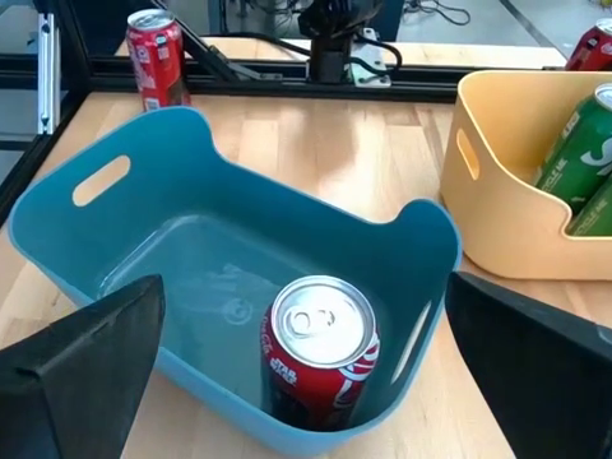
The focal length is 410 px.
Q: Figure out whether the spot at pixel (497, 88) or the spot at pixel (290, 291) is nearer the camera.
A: the spot at pixel (290, 291)
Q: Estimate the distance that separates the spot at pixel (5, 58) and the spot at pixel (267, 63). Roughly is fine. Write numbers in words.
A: forty centimetres
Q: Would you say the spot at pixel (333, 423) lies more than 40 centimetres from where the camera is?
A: no
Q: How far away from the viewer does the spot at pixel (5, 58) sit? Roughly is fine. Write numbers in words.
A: fifty-eight centimetres
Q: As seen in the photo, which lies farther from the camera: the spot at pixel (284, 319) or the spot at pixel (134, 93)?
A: the spot at pixel (134, 93)
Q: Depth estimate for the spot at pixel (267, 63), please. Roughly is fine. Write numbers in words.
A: sixty-two centimetres
